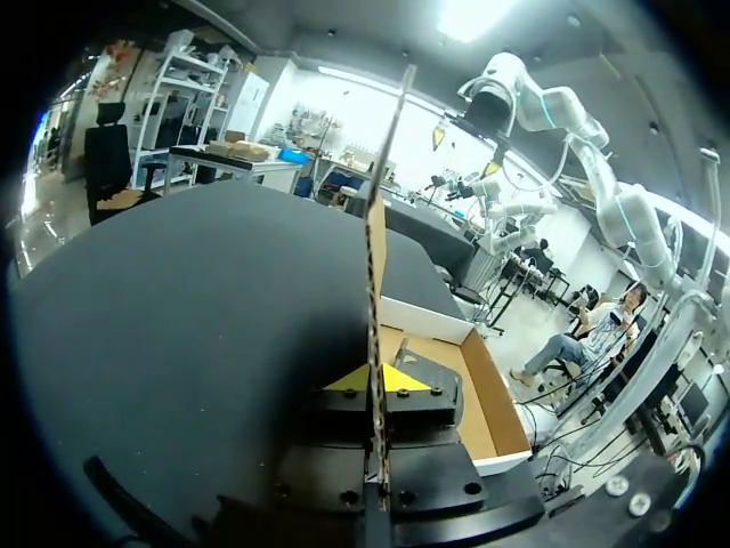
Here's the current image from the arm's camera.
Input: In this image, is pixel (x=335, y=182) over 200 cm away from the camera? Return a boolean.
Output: true
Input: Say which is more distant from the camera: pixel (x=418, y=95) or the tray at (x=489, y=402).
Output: pixel (x=418, y=95)
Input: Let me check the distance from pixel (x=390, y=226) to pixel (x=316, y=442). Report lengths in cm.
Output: approximately 119.7 cm
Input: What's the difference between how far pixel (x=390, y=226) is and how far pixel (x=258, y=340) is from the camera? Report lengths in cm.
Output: approximately 100.2 cm
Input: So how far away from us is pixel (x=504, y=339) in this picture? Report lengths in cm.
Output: approximately 218.4 cm
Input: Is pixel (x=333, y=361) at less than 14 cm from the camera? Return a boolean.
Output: false
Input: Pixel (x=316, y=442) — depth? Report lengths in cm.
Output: approximately 6.3 cm
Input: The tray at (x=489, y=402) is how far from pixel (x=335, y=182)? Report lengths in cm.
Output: approximately 421.0 cm
